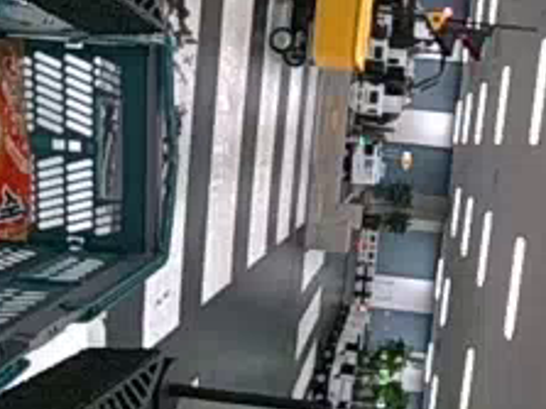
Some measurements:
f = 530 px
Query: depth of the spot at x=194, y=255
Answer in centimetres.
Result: 314.4 centimetres
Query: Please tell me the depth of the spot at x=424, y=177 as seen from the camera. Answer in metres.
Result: 13.563 metres
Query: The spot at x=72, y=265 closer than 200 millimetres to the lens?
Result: no
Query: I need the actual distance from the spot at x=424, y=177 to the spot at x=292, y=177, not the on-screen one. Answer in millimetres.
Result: 8876 millimetres
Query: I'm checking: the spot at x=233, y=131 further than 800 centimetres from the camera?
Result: no
